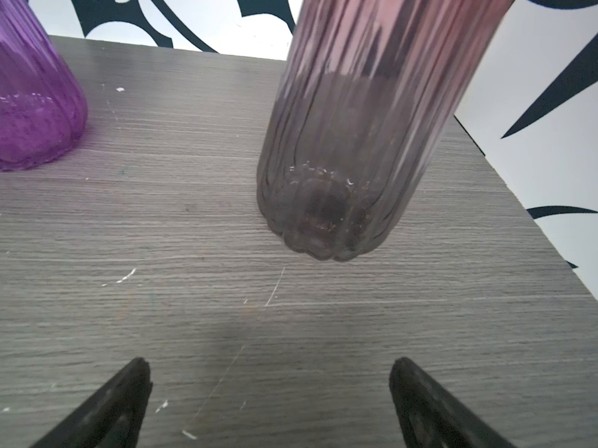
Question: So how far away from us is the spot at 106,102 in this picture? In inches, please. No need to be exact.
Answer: about 9 in

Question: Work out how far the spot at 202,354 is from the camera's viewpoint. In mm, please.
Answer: about 131 mm

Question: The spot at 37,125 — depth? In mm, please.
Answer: about 166 mm

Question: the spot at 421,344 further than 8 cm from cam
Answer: yep

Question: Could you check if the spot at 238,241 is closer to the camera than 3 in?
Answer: nope

